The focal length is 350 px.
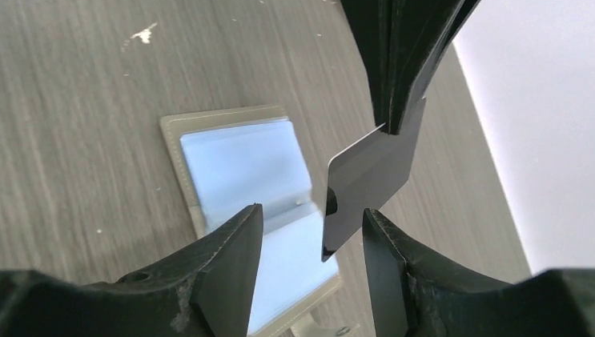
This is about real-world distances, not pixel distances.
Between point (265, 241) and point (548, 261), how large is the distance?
618 mm

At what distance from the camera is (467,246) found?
468mm

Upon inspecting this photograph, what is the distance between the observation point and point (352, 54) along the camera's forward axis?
40.0 cm

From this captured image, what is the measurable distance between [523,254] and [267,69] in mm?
600

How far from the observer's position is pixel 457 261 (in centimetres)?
43.7

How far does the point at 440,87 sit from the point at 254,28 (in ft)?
1.214

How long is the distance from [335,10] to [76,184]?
1.080ft

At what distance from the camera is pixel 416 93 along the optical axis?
0.141 meters

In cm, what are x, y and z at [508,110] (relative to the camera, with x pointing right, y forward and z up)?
(39.4, 62.5, 10.9)

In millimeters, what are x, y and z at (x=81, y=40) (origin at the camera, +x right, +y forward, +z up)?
(-125, 207, 74)

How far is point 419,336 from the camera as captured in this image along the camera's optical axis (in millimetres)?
65

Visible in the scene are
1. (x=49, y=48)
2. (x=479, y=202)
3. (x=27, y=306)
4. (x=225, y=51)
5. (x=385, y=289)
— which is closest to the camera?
(x=27, y=306)

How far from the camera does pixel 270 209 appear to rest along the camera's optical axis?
24.9cm

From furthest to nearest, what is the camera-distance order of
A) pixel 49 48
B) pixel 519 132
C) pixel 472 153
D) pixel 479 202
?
pixel 519 132, pixel 472 153, pixel 479 202, pixel 49 48

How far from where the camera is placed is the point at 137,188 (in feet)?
0.669

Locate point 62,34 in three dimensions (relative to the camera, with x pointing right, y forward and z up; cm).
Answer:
(-13.1, 20.1, 7.5)

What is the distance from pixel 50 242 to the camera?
171 millimetres

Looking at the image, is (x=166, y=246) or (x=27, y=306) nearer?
(x=27, y=306)

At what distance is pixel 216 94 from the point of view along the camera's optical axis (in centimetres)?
25.9

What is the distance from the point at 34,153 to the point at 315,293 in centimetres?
19.6

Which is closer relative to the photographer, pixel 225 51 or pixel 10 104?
pixel 10 104

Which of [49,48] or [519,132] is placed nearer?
[49,48]

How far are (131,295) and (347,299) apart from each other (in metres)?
0.269
